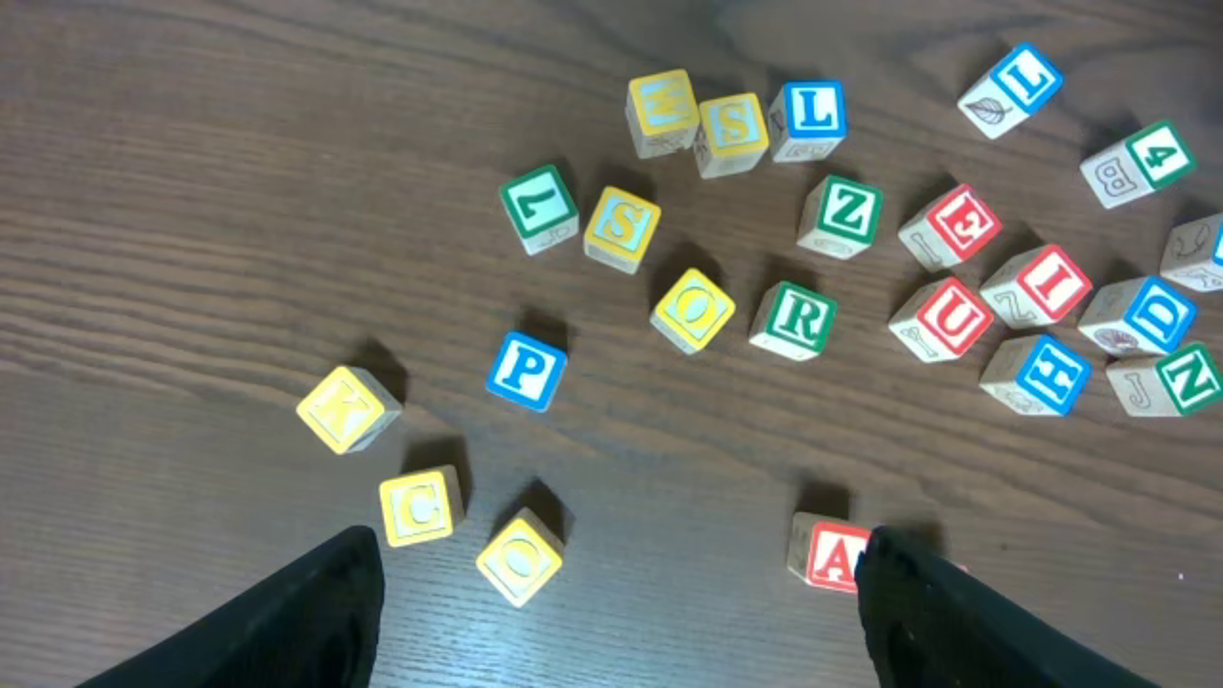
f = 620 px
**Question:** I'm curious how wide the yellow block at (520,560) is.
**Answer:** About 3 cm.

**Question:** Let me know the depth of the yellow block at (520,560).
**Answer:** That's 28 cm.

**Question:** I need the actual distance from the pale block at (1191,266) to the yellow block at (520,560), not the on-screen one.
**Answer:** Looks like 38 cm.

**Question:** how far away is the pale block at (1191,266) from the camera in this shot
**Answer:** Close to 33 cm.

